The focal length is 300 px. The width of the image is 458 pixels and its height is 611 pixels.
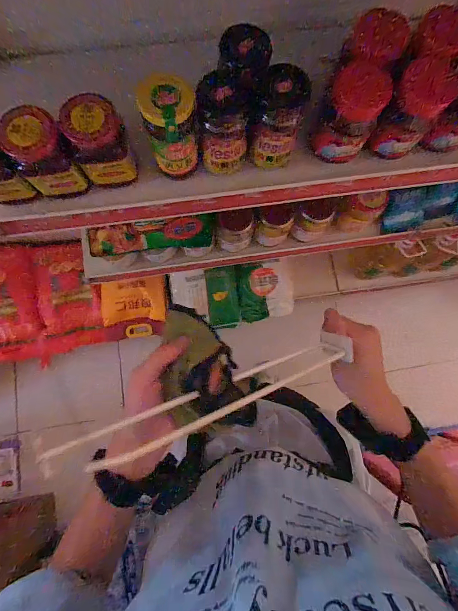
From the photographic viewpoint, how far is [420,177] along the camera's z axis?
1.699 feet

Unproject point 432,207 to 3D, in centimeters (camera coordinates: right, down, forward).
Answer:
(55.2, -26.7, 80.1)

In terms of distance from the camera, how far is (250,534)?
248mm

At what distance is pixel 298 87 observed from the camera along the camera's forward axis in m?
0.388

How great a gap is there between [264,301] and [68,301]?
805 mm

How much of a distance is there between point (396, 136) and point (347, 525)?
516 mm

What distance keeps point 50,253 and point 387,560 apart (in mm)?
1325

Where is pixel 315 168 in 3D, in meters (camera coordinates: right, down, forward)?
(0.138, -0.218, 0.469)

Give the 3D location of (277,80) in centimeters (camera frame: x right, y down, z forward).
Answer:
(6.2, -28.8, 37.8)

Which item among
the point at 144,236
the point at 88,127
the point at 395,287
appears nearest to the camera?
the point at 88,127

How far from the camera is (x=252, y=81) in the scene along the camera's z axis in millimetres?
378

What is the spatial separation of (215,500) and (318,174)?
0.482 metres

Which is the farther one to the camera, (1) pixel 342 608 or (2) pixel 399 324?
(2) pixel 399 324

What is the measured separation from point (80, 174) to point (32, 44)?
0.293 m

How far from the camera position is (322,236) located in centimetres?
76.8

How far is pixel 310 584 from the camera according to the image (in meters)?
0.225

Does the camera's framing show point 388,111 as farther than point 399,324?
No

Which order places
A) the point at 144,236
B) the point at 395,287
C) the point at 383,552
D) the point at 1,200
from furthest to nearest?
1. the point at 395,287
2. the point at 144,236
3. the point at 1,200
4. the point at 383,552

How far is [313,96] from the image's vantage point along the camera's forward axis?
425 mm

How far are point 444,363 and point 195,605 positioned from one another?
189.0 centimetres

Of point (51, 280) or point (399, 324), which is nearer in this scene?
point (51, 280)

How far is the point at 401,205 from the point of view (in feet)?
2.570

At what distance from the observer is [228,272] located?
1164mm
